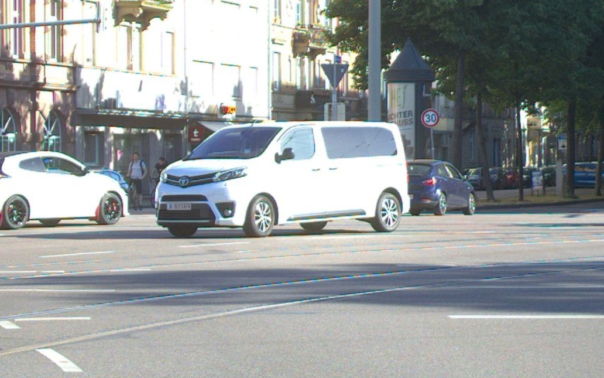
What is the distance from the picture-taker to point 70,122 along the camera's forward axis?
75687 mm

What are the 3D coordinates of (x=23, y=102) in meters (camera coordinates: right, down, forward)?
(-9.93, -3.05, 72.00)

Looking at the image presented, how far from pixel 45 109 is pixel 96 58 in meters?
4.52

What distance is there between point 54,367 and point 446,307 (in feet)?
18.1

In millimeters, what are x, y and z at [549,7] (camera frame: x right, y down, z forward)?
(8453, -6138, 68339)

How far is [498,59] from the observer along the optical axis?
73.7 meters

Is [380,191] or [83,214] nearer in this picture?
[380,191]

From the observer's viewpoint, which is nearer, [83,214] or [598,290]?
[598,290]

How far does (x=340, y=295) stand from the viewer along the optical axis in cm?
1900

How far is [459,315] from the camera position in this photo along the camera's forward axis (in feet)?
56.3

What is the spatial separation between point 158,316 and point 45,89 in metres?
57.5

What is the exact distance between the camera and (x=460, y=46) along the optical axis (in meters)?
70.3

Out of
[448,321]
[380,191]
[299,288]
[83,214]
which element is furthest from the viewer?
[83,214]

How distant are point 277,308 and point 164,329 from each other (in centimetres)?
190

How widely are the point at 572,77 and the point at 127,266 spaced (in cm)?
5706

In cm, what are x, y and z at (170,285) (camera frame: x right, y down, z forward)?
(-134, 98, 2041)

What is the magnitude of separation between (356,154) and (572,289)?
1354cm

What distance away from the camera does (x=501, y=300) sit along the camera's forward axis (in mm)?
18717

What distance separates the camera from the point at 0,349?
14153 millimetres

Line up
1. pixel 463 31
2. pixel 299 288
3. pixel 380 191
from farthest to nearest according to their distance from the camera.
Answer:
pixel 463 31
pixel 380 191
pixel 299 288

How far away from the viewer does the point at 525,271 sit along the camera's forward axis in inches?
899

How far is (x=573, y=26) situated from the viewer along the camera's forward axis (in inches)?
2713

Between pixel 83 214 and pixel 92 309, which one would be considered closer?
pixel 92 309
